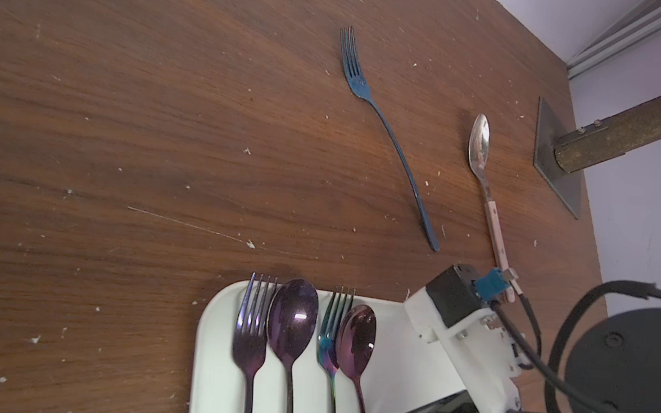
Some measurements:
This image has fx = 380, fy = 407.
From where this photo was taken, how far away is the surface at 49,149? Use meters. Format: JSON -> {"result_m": 0.236}
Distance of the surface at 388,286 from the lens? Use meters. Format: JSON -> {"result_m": 0.369}
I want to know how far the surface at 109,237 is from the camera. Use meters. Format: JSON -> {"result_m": 0.237}
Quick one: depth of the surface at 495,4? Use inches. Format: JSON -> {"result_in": 29.4}
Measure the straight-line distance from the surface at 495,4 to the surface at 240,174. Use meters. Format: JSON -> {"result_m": 0.663}
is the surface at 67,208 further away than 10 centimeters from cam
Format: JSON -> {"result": true}
